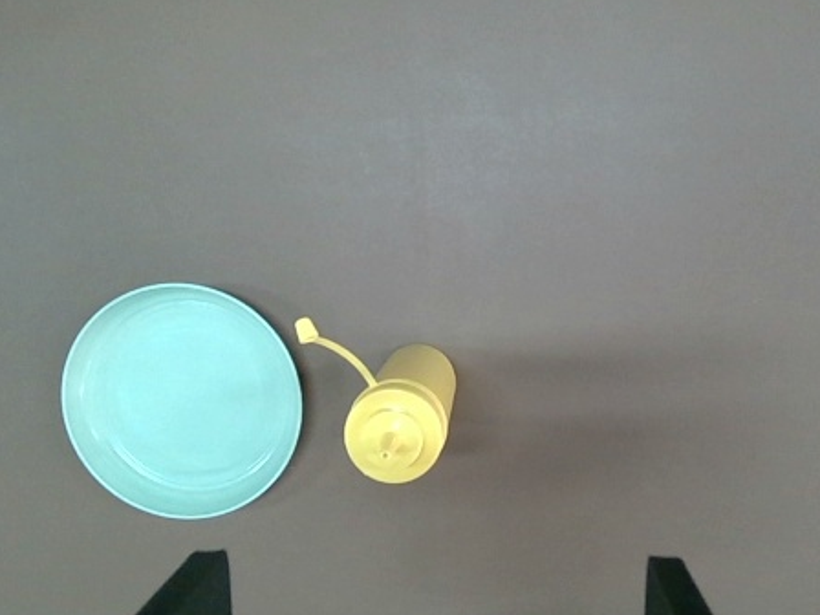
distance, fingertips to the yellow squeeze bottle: 11in
